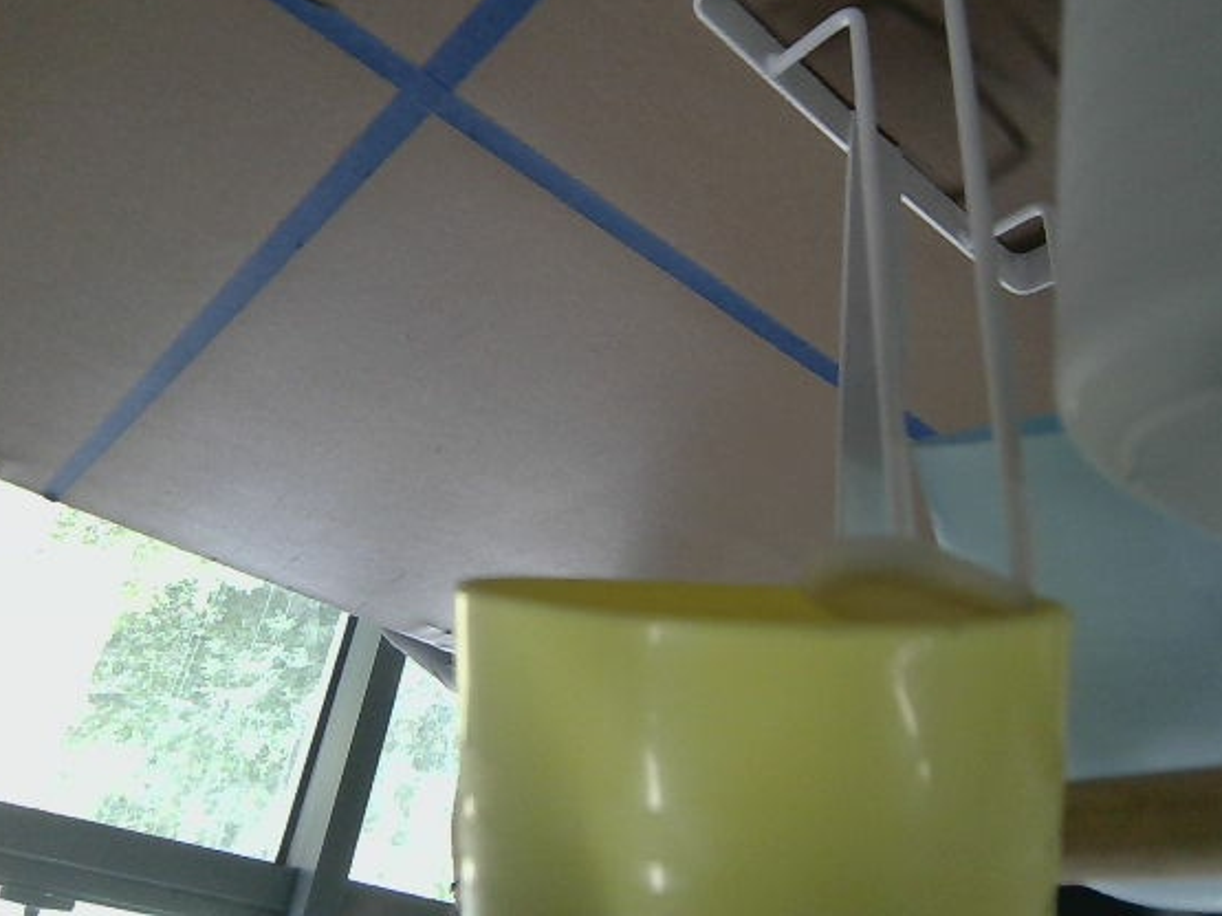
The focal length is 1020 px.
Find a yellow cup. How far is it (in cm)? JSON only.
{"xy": [842, 749], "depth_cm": 10.2}
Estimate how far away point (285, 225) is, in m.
0.324
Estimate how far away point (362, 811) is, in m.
1.940
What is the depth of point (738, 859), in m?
0.102
